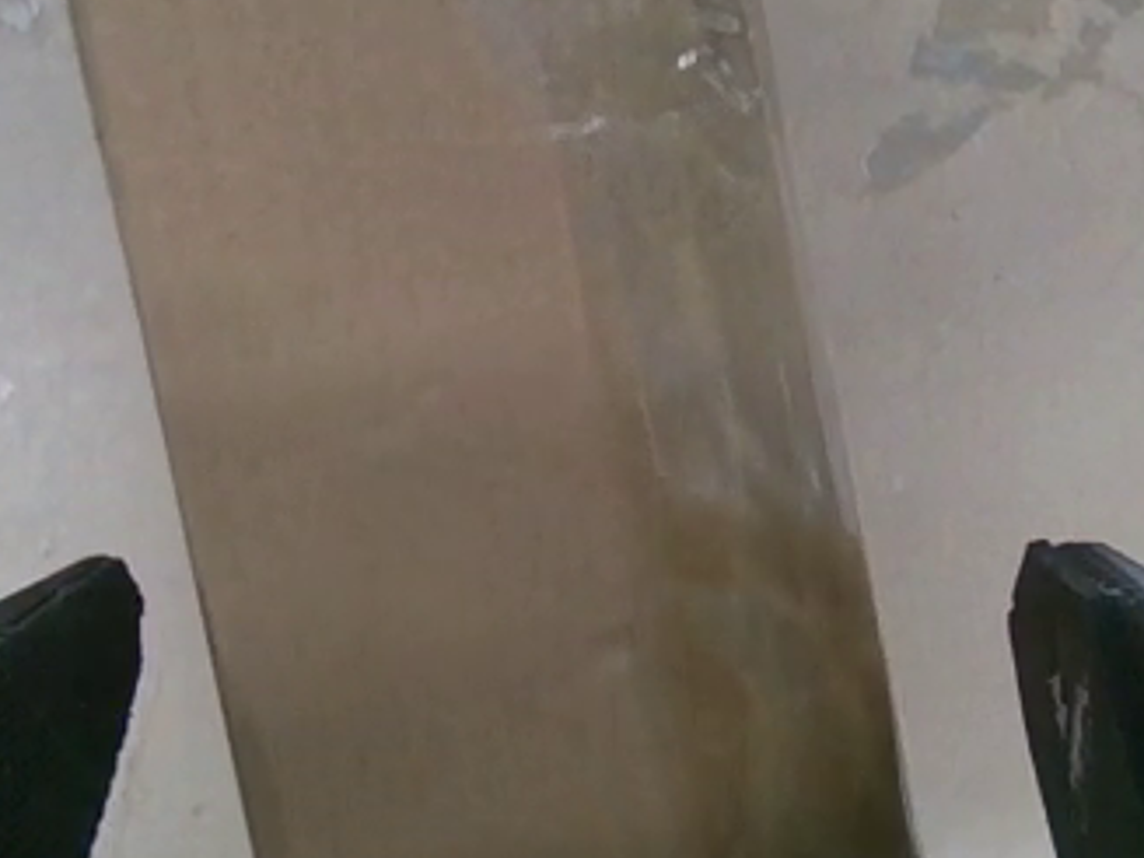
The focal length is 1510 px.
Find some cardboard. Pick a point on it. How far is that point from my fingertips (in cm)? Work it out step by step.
Where the fingertips would meet: at (596, 569), depth ≈ 14.8 cm
Cardboard: at (421, 47), depth ≈ 13.2 cm
Forward = object depth - fingertip depth = 13.2 - 14.8 = -1.6 cm
Right of the fingertips ≈ -1.4 cm
Down from the fingertips ≈ -4.8 cm
Distance = √(forward² + right² + down²) = √((-1.6)² + (-1.4)² + (-4.8)²) = 5.2 cm
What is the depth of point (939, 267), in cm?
34.4
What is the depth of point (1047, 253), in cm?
35.0
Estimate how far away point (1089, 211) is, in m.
0.352
